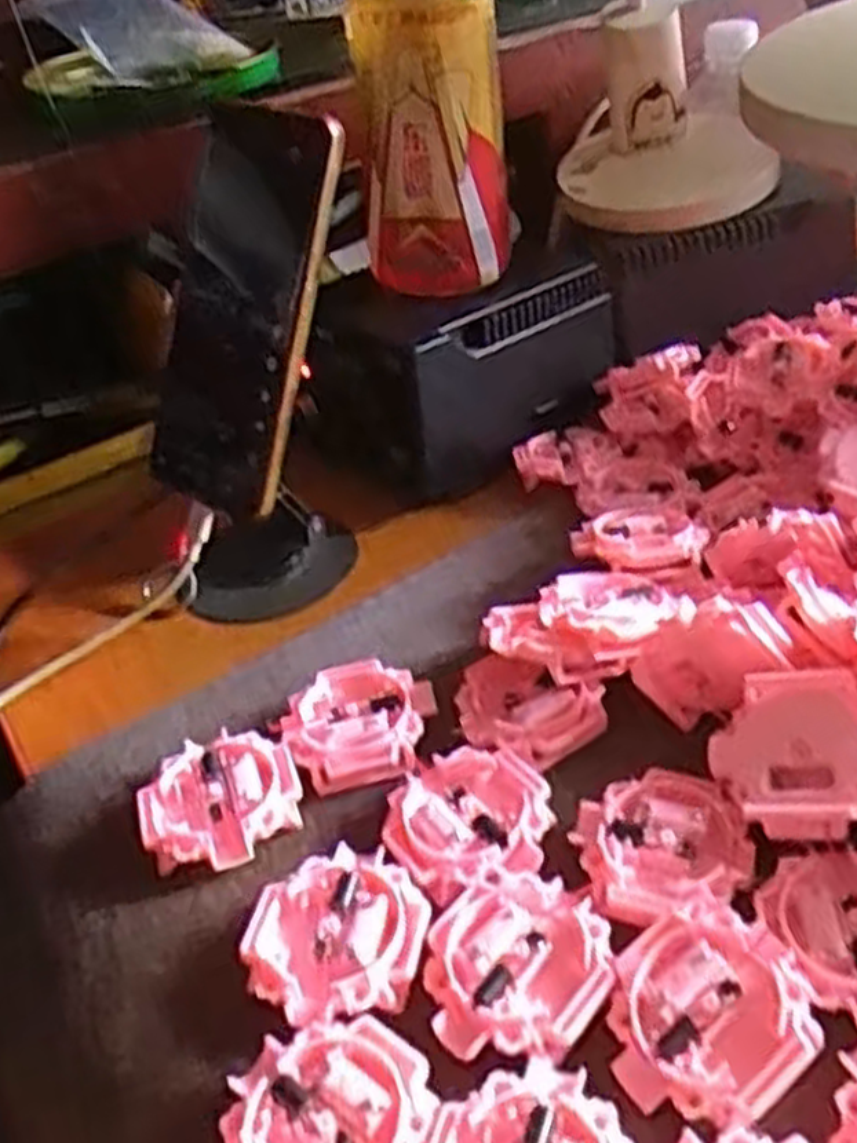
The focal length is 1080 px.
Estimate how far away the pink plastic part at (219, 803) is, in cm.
36.9
